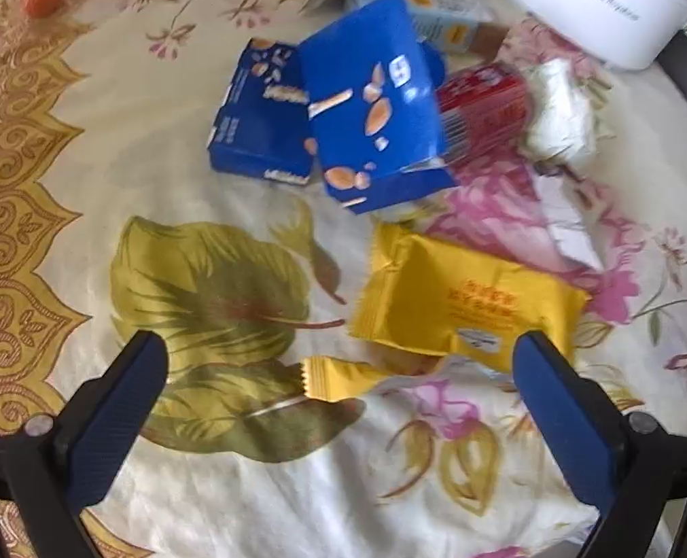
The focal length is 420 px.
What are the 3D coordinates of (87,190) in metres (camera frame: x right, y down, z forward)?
(-0.146, -0.046, 0.202)

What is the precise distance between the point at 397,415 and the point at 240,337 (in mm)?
82

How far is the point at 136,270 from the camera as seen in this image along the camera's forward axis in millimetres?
193

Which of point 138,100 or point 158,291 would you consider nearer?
point 158,291

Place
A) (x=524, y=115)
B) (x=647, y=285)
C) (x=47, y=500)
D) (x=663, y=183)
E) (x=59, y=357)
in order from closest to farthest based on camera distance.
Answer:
(x=47, y=500), (x=59, y=357), (x=524, y=115), (x=647, y=285), (x=663, y=183)

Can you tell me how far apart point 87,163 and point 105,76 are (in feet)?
0.245

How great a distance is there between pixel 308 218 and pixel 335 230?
1.6 centimetres

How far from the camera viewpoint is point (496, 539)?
0.176 meters

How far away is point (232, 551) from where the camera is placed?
158 mm

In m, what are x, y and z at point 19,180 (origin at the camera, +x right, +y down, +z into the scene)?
(-0.200, -0.052, 0.195)

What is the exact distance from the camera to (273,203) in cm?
21.9

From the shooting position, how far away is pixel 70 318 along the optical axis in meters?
0.180

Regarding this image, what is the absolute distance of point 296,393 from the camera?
188mm

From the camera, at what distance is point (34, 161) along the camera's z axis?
0.658 feet

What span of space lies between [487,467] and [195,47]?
31.9cm

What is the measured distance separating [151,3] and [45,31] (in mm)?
98

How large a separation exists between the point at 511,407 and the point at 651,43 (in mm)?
367

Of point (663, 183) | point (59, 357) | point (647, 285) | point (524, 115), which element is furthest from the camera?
point (663, 183)

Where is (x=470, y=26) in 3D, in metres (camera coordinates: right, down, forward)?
(0.093, -0.178, 0.251)

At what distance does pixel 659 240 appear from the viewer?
0.252 m

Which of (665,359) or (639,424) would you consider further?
(665,359)

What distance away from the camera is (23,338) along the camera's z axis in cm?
17.0

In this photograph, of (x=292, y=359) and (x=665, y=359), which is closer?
(x=292, y=359)
